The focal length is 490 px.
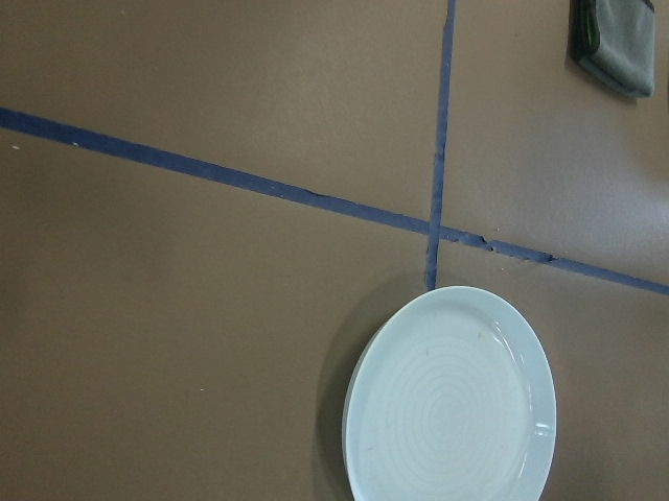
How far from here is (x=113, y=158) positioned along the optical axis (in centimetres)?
25.7

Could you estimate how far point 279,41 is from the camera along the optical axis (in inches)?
12.21

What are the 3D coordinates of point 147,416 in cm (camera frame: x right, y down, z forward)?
(-9.8, 8.6, 25.5)

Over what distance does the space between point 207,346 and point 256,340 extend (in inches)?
1.14

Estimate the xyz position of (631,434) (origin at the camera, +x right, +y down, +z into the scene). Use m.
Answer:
(0.278, 0.170, 0.453)

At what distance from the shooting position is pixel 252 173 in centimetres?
29.4

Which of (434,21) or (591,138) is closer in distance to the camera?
(434,21)

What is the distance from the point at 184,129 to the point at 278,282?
0.104 metres

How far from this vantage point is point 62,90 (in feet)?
0.813

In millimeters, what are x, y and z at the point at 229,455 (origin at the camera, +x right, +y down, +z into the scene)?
(-59, 114, 274)

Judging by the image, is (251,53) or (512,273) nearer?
(251,53)

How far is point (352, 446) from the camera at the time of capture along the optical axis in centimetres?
30.2

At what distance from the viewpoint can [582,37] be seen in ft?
1.475

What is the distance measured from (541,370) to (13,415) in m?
0.347

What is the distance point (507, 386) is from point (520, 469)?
0.063 m

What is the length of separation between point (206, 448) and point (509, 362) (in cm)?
23.6

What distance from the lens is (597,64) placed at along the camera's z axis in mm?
457

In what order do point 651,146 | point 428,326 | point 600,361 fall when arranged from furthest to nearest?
point 651,146 > point 600,361 > point 428,326

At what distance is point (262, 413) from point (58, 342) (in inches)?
4.57

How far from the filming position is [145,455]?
25.3cm

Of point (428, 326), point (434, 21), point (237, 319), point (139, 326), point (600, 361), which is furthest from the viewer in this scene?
point (600, 361)

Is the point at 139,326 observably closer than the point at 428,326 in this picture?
Yes

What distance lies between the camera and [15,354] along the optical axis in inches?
9.03
